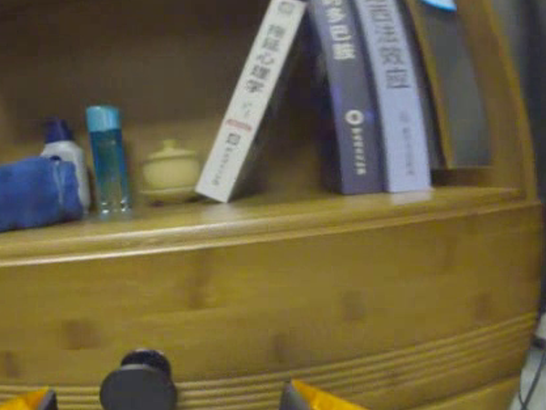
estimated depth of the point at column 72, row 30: 53.2 centimetres
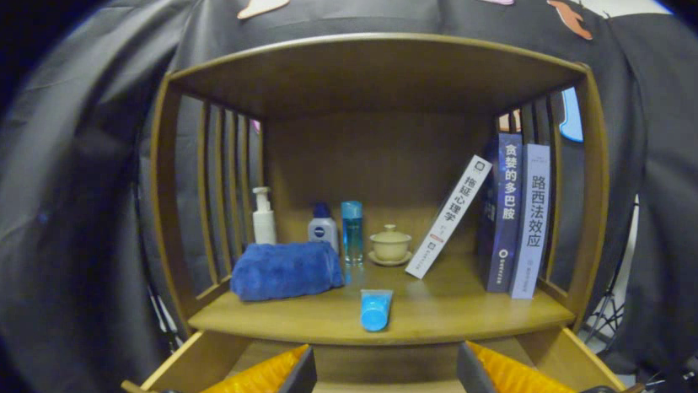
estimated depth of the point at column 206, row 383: 25.7 centimetres
